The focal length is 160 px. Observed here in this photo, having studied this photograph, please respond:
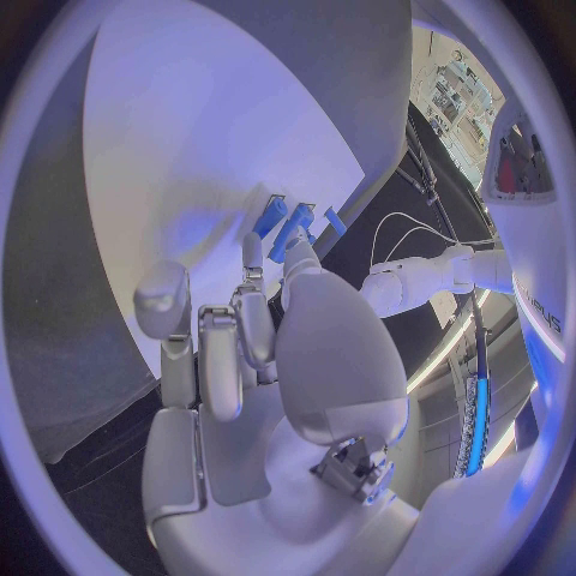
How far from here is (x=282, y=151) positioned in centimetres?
10.4

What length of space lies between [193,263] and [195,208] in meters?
0.05

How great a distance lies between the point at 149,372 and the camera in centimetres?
21.7

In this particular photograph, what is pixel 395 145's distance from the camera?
0.881ft

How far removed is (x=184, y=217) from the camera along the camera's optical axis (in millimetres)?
87

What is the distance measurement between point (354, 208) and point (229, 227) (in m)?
0.46

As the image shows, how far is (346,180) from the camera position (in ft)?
0.74

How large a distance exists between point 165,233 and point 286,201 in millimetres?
114

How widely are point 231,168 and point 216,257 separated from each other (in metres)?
0.07

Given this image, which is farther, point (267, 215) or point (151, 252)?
point (267, 215)

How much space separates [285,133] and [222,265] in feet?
0.38

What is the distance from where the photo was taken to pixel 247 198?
0.385ft

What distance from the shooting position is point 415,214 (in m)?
0.53

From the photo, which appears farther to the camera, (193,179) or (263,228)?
(263,228)

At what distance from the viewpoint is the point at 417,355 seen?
0.87m

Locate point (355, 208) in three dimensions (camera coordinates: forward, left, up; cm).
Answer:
(47.4, -24.2, 20.9)

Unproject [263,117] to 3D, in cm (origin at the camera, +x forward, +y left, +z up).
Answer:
(7.3, 1.1, 7.9)

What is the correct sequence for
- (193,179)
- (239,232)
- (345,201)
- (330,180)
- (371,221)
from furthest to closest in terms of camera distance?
(371,221), (345,201), (330,180), (239,232), (193,179)

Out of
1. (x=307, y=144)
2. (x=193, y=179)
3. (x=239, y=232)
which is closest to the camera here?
(x=193, y=179)

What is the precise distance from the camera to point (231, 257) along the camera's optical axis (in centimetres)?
16.2

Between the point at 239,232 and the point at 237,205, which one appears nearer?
the point at 237,205

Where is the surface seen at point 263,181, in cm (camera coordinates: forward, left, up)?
(11.5, 1.4, 6.6)

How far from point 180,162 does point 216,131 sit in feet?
0.07
